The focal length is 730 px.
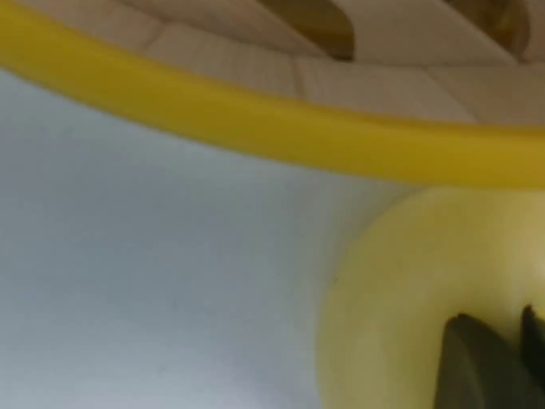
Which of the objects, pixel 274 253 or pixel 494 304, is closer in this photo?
pixel 494 304

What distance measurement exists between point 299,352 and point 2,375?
6.3 cm

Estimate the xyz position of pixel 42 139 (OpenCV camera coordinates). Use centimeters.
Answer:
(-4.1, -1.2, 12.8)

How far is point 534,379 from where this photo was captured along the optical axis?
9.9 cm

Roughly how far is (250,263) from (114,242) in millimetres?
26

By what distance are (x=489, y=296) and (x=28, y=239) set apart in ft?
0.271

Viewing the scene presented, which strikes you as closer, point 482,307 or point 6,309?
point 482,307

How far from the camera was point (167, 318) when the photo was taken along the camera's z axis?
14.4 centimetres

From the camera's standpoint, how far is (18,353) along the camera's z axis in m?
0.147

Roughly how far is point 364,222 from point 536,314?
0.033 meters

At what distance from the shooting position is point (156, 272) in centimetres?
14.0

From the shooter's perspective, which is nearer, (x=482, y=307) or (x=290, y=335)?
(x=482, y=307)

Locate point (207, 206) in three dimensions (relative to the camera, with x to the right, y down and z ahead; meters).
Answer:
(-0.012, 0.000, 0.134)

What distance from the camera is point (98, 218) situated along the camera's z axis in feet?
0.442

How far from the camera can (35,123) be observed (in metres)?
0.126

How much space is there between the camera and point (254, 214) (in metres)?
0.135

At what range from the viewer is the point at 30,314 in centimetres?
14.4

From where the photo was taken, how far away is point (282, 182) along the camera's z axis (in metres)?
0.132

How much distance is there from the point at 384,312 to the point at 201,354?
4.5 cm

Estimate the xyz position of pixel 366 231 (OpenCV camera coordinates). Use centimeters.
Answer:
(1.7, 0.5, 13.1)
